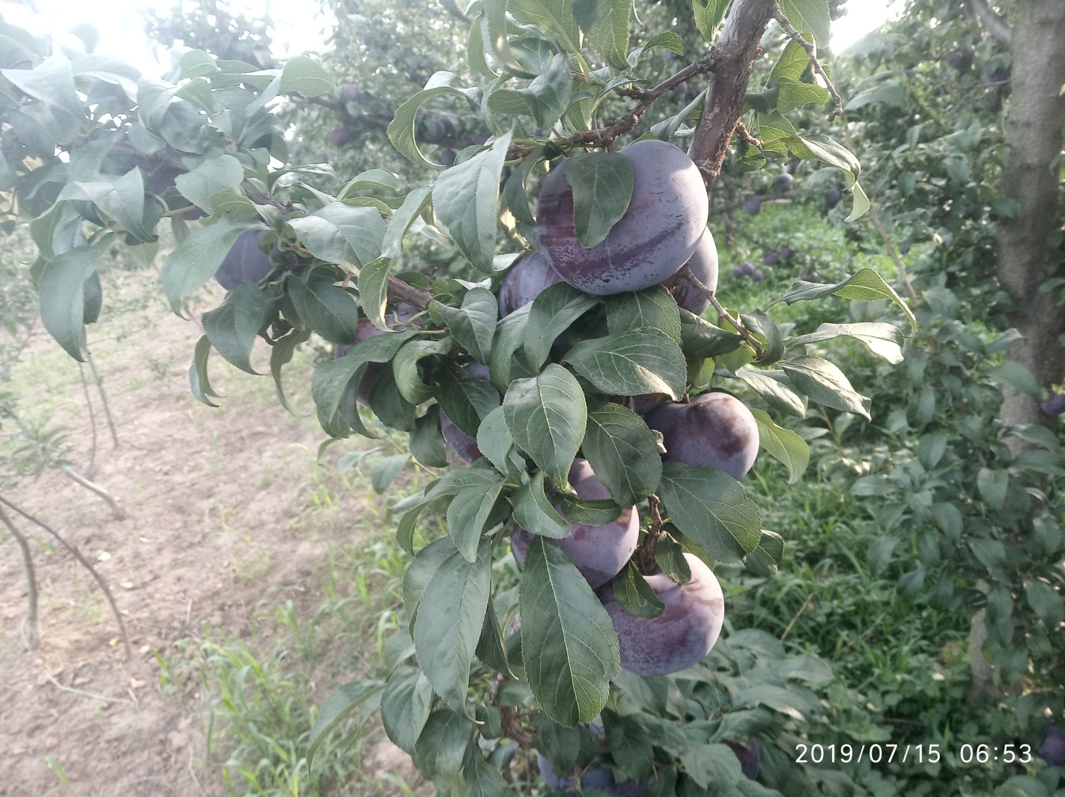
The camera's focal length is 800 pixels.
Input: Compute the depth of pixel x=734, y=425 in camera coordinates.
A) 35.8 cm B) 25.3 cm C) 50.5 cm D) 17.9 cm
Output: A
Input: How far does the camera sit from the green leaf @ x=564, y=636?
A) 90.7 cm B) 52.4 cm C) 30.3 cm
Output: C
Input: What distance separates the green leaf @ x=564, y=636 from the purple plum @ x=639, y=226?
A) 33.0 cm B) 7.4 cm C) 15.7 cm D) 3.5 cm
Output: C
